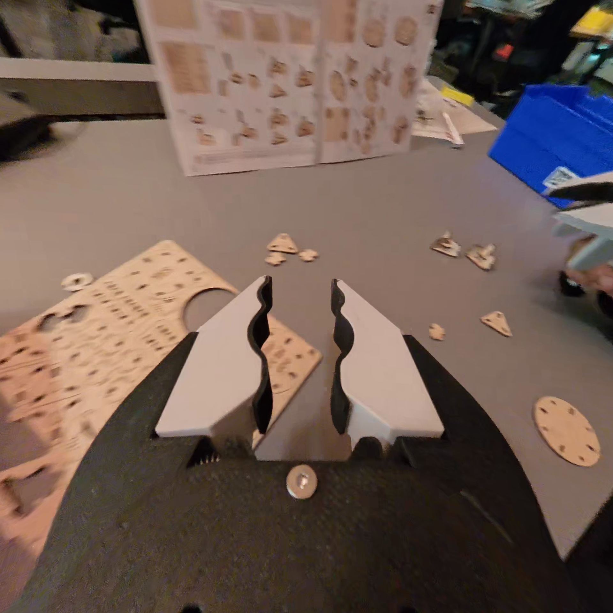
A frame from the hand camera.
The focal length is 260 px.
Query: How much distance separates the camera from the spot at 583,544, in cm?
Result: It's about 18.2 cm away.
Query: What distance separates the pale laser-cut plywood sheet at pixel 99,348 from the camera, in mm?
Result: I'd estimate 184 mm.
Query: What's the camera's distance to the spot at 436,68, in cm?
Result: It's roughly 273.6 cm from the lens.
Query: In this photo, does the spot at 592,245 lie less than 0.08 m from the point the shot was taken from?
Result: no
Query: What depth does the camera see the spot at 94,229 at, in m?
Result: 0.240 m from the camera.
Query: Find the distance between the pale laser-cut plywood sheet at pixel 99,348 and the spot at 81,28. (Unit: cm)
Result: Somewhere around 327.4 cm.
